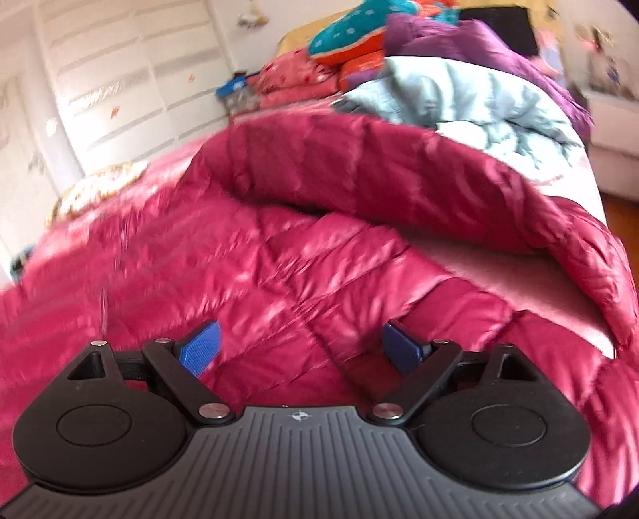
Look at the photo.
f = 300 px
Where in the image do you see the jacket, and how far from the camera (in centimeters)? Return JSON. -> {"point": [320, 256], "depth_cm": 24.2}
